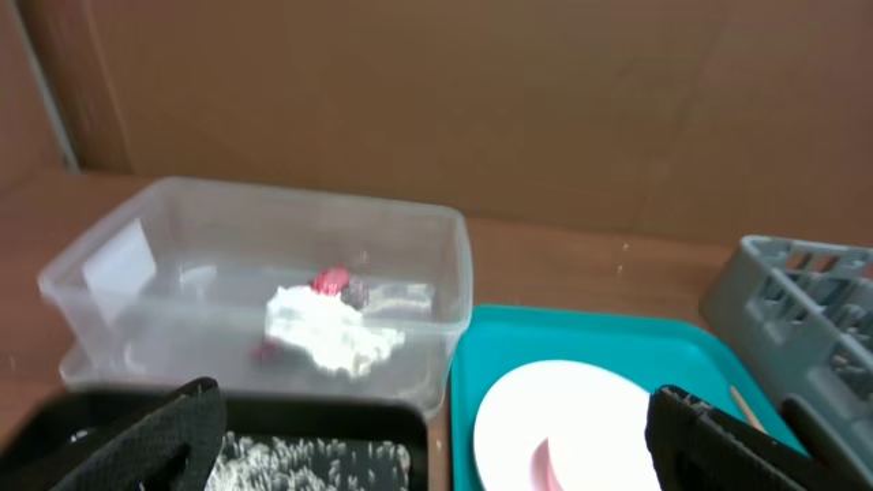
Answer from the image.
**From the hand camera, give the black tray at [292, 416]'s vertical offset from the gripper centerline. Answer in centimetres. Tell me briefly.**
The black tray is 19.2 centimetres down.

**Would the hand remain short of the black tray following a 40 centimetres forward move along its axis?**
nope

